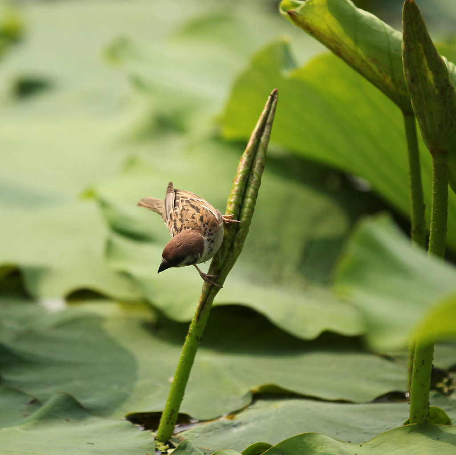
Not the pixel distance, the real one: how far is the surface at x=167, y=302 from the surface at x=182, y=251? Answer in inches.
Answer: approx 7.0 inches
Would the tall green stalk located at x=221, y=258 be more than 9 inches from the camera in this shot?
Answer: Yes.
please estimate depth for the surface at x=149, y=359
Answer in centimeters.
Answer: Close to 62.4 centimeters.
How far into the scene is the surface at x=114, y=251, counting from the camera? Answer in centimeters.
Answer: Roughly 68.4 centimeters.
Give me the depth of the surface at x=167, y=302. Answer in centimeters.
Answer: About 64.3 centimeters.
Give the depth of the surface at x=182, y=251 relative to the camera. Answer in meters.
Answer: It's 0.471 meters away.
